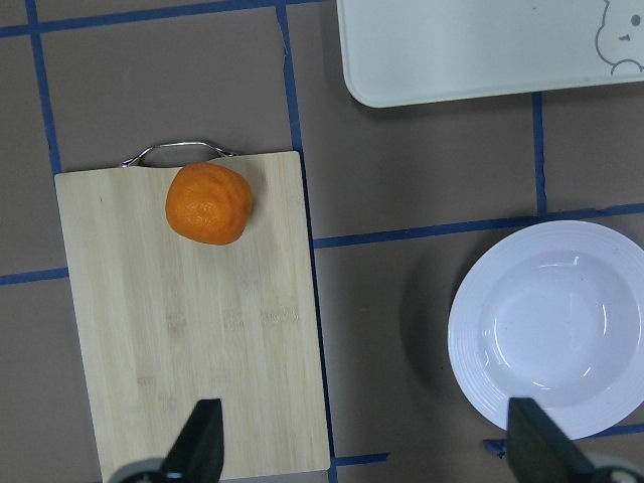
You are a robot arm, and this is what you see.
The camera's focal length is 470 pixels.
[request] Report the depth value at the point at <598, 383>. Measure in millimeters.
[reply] Somewhere near 473 millimeters.
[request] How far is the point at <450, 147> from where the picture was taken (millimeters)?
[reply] Somewhere near 466 millimeters.
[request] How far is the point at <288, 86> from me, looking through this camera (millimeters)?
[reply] The point at <288, 86> sits about 458 millimeters away.
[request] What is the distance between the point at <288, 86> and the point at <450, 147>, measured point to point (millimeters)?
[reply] Approximately 172 millimeters.
